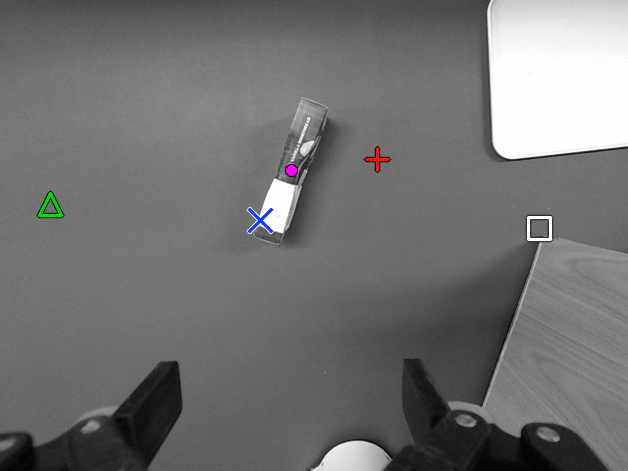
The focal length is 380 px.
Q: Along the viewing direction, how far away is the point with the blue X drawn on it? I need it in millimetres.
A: 564
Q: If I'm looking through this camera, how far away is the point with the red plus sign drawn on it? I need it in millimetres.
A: 642
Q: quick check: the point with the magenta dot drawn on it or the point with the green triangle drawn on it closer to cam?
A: point with the magenta dot drawn on it
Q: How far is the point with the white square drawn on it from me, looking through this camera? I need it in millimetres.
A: 658
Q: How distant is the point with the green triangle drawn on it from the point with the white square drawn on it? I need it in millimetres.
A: 851
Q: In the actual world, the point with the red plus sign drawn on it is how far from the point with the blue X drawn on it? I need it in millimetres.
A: 228
